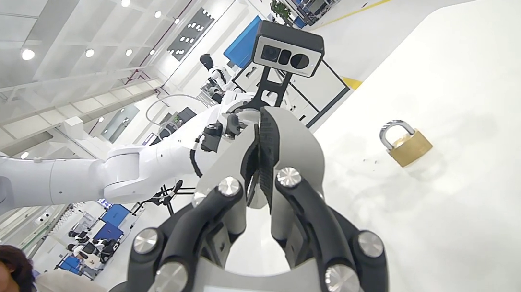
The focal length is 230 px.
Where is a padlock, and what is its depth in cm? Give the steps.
Location: (406, 145)
Opposite edges: (389, 155), (414, 130)
Apparent size = √((414 − 389)² + (155 − 130)²) = 35 px
True size ≈ 4.1 cm
Depth = focal length × true size ÷ apparent size = 230 × 4.1 ÷ 35 = 26.9 cm
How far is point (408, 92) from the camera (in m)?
0.372
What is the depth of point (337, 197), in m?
0.344
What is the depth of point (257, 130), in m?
0.124
